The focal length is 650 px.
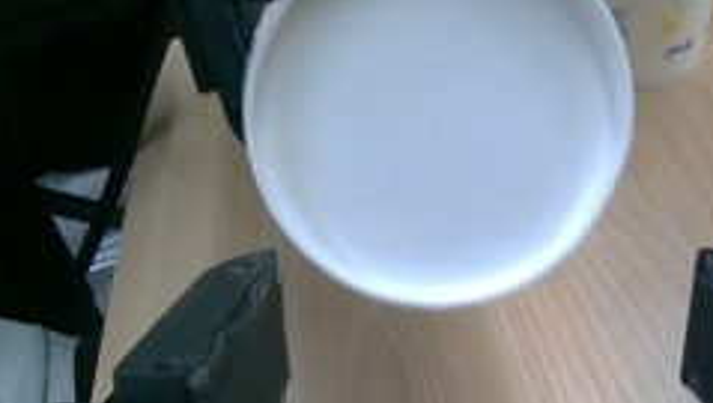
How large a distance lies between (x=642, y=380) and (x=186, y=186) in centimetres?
26.6

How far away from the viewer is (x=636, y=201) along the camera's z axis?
0.264 meters

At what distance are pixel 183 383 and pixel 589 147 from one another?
0.292 feet

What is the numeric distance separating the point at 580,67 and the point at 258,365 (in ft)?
0.268

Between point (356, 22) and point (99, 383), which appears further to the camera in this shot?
point (99, 383)

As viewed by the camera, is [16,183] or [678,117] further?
[16,183]

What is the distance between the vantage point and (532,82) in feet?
0.406

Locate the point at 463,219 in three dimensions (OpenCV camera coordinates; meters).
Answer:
(0.022, 0.004, 0.128)

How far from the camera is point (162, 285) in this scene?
1.073 ft

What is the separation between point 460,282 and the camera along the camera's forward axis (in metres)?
0.128

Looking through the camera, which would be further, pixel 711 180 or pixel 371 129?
pixel 711 180

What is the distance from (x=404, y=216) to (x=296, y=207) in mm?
21

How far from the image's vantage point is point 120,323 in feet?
1.046

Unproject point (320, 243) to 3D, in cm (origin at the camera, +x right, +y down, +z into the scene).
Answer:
(-0.7, 0.8, 12.9)

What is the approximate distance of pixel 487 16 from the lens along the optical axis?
123 mm

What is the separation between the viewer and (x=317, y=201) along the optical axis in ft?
0.427

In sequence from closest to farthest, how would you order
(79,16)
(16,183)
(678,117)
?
(678,117) → (79,16) → (16,183)

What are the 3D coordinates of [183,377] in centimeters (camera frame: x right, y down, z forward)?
(-1.8, 1.9, 6.9)

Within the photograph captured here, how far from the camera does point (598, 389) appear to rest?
21.1cm

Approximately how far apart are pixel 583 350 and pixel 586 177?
121mm

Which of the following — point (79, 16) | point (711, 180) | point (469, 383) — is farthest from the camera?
point (79, 16)

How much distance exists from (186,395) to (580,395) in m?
0.178

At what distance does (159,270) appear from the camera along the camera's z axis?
1.105 feet
